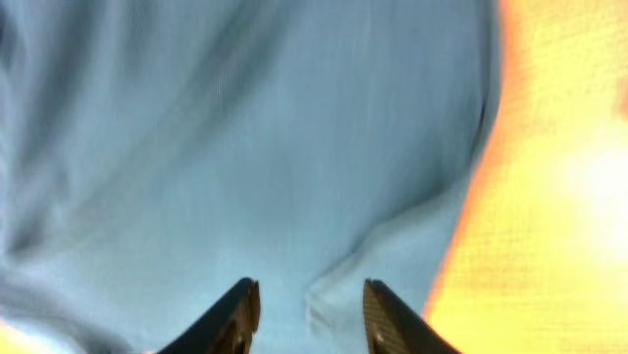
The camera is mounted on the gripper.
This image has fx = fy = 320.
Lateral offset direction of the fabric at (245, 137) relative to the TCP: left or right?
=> That's left.
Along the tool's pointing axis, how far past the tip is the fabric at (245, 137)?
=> 120 mm ahead.
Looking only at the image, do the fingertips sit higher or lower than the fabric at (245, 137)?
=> In the image, the fingertips appear lower than the fabric at (245, 137).
